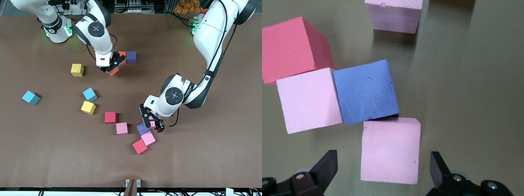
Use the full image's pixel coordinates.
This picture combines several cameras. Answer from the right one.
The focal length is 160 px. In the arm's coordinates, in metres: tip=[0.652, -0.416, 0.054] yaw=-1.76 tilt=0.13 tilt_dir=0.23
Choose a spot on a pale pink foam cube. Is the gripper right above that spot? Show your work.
Pale pink foam cube: pixel (391, 150)
Where the gripper would land: (384, 159)
Offset right in the image ≈ 0.007 m
Offset up in the image ≈ 0.010 m
Image right, in the arm's axes = (cos(yaw), sin(yaw)) = (cos(-1.76), sin(-1.76)) = (-0.188, -0.982)
Image up, in the arm's axes = (-sin(yaw), cos(yaw)) = (0.982, -0.188)
Move = offset right · image right + offset up · image up = 0.007 · (-0.188, -0.982) + 0.010 · (0.982, -0.188) = (0.009, -0.009) m
Goal = tip + move = (0.652, -0.416) + (0.009, -0.009) = (0.661, -0.425) m
Distance to move = √(0.009² + (-0.009)²) = 0.013 m
Lined up (within 0.02 m)? 0.013 < 0.02, so yes
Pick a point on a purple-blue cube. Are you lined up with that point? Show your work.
Purple-blue cube: pixel (366, 97)
Where the gripper would land: (384, 159)
Offset right in the image ≈ -0.018 m
Offset up in the image ≈ 0.065 m
Image right, in the arm's axes = (cos(yaw), sin(yaw)) = (cos(-1.76), sin(-1.76)) = (-0.188, -0.982)
Image up, in the arm's axes = (-sin(yaw), cos(yaw)) = (0.982, -0.188)
Move = offset right · image right + offset up · image up = -0.018 · (-0.188, -0.982) + 0.065 · (0.982, -0.188) = (0.067, 0.005) m
Goal = tip + move = (0.652, -0.416) + (0.067, 0.005) = (0.719, -0.411) m
Distance to move = √(0.067² + 0.005²) = 0.067 m
Lined up (within 0.02 m)? 0.067 ≥ 0.02, so no
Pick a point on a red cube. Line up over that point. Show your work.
Red cube: pixel (292, 49)
Where the gripper would land: (384, 159)
Offset right in the image ≈ -0.097 m
Offset up in the image ≈ 0.120 m
Image right, in the arm's axes = (cos(yaw), sin(yaw)) = (cos(-1.76), sin(-1.76)) = (-0.188, -0.982)
Image up, in the arm's axes = (-sin(yaw), cos(yaw)) = (0.982, -0.188)
Move = offset right · image right + offset up · image up = -0.097 · (-0.188, -0.982) + 0.120 · (0.982, -0.188) = (0.136, 0.073) m
Goal = tip + move = (0.652, -0.416) + (0.136, 0.073) = (0.788, -0.343) m
Distance to move = √(0.136² + 0.073²) = 0.154 m
Lined up to begin with (within 0.02 m)? 0.154 ≥ 0.02, so no
